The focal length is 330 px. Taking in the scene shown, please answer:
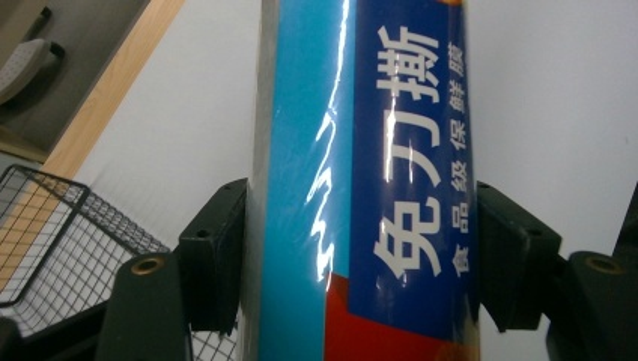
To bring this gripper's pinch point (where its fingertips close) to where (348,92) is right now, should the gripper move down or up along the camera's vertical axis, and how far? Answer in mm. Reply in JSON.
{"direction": "up", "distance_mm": 26}

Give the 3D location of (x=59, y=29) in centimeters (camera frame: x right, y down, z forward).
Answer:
(-125.7, -73.3, 156.7)

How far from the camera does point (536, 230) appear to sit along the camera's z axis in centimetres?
6.8

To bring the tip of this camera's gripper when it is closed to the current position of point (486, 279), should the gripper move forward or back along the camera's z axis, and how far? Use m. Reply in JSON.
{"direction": "back", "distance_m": 0.033}

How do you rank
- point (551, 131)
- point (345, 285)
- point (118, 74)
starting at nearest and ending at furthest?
1. point (345, 285)
2. point (551, 131)
3. point (118, 74)

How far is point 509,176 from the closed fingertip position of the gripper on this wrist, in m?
0.19

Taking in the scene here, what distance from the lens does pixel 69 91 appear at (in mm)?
1400

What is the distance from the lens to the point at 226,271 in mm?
75

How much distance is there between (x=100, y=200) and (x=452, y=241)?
40.1 centimetres

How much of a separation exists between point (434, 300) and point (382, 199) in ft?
0.07

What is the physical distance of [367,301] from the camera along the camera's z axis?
0.196 ft

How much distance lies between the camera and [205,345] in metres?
0.27

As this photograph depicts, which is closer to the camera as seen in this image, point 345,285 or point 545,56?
point 345,285

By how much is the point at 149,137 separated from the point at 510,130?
1.179ft

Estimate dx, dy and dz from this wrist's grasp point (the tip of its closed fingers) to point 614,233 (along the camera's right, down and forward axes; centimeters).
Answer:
(18.5, 2.8, 10.0)

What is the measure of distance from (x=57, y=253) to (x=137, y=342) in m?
0.41

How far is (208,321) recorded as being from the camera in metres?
0.07

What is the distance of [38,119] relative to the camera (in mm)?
1400

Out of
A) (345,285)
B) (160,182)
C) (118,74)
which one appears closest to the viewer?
(345,285)

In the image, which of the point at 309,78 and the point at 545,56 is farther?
the point at 545,56

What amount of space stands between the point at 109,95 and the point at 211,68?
0.537 ft

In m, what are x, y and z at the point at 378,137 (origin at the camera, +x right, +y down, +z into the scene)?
(0.012, -0.009, 0.065)

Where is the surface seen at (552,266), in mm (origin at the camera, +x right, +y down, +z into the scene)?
(49, 18, 68)

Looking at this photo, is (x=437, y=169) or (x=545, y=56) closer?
(x=437, y=169)

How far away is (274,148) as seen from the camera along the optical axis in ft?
0.23

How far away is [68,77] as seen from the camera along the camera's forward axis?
1.43 meters
